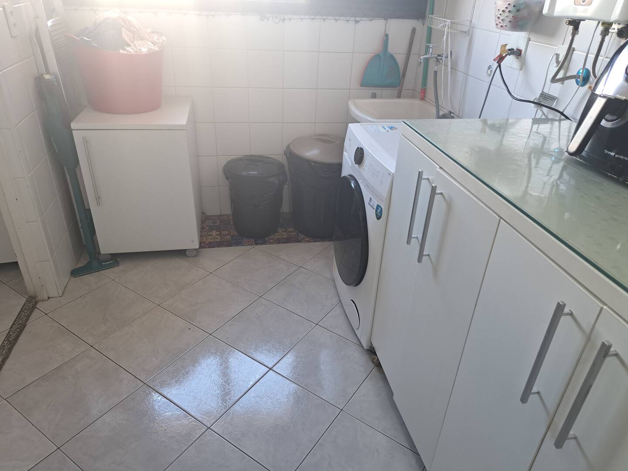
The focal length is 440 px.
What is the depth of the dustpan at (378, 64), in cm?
256.4
